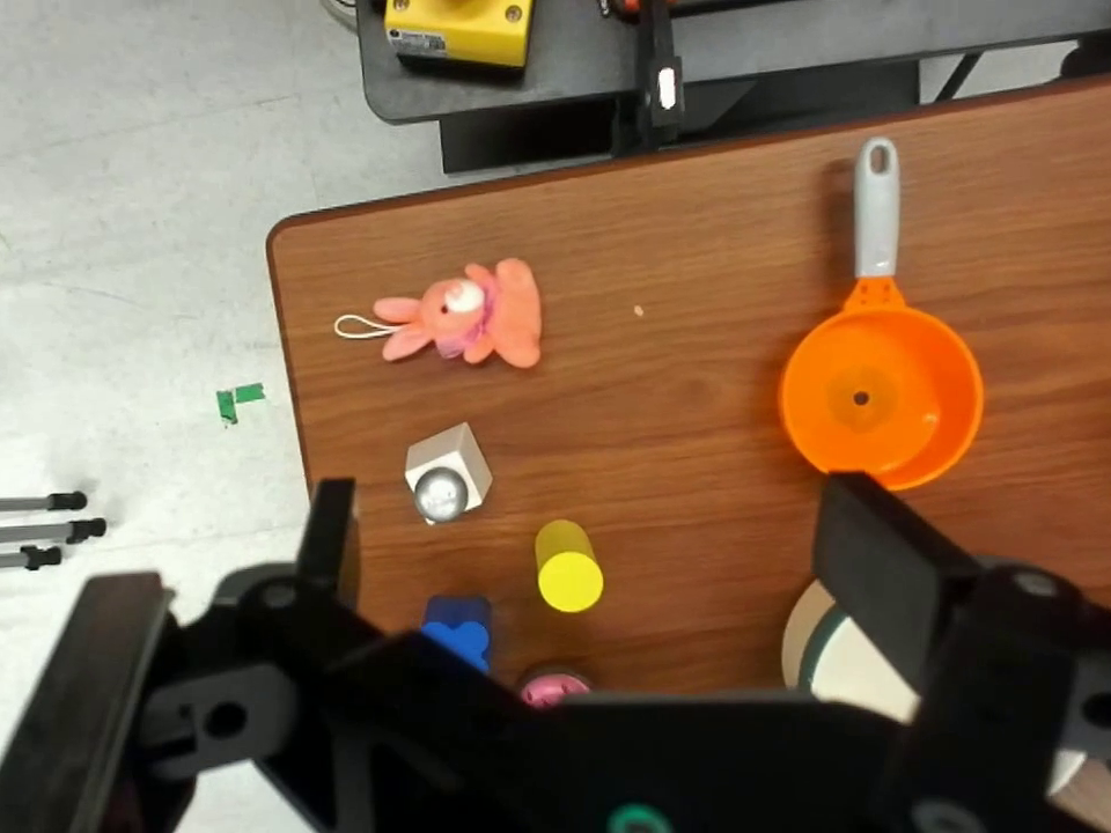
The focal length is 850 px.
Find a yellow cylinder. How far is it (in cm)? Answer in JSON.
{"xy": [571, 580], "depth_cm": 40.3}
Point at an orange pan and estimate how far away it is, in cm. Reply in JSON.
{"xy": [880, 385], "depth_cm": 43.1}
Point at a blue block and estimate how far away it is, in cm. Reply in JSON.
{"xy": [457, 614], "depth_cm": 45.0}
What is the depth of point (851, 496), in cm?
15.0
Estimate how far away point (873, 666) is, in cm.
39.6
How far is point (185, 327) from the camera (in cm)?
125.7
